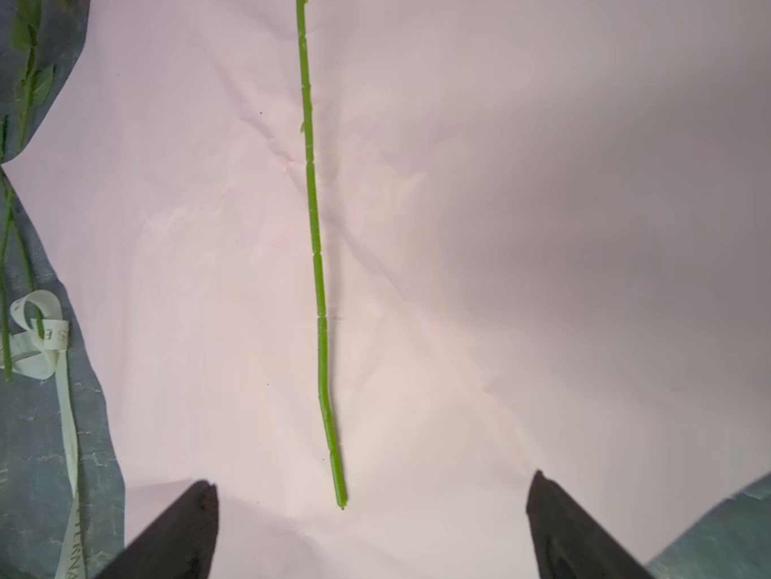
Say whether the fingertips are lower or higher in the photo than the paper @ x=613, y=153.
In the photo, the fingertips appear lower than the paper @ x=613, y=153.
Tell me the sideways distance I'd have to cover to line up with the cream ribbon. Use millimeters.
325 millimetres to the left.
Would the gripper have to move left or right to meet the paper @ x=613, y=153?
I'm going with right.
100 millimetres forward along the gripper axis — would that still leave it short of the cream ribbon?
Yes.
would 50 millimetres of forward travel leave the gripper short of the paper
Yes.
